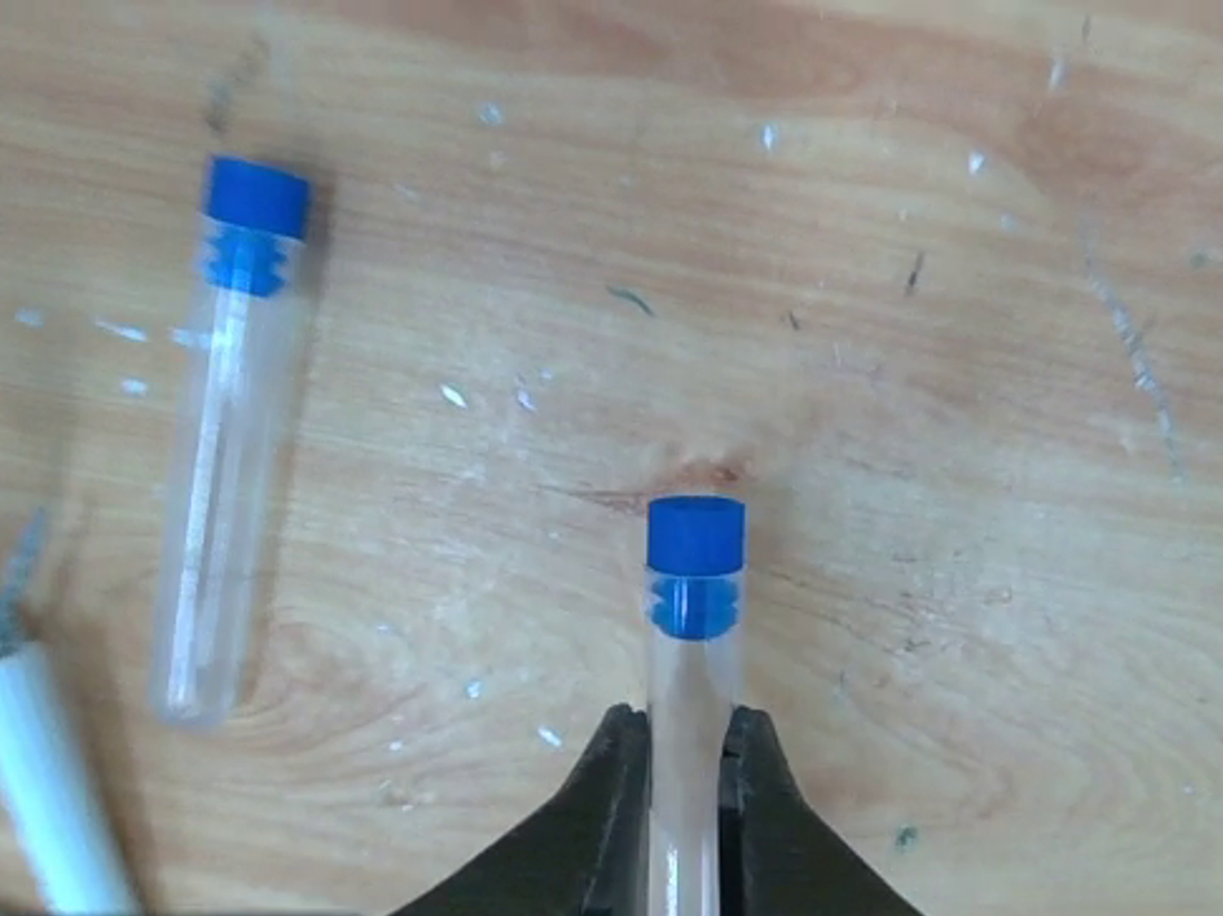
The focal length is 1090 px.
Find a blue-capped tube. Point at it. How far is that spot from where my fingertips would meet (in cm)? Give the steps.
Where the fingertips would meet: pixel (696, 740), depth ≈ 14.9 cm
Blue-capped tube: pixel (250, 315), depth ≈ 15.9 cm
Forward = object depth - fingertip depth = 15.9 - 14.9 = 1.0 cm
Right of the fingertips ≈ -6.6 cm
Down from the fingertips ≈ -6.1 cm
Straight-line distance = sqrt(forward^2 + right^2 + down^2) = sqrt(1.0^2 + (-6.6)^2 + (-6.1)^2) = 9.0 cm
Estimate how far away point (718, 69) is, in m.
0.151
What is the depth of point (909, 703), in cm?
17.0
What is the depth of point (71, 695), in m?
0.172
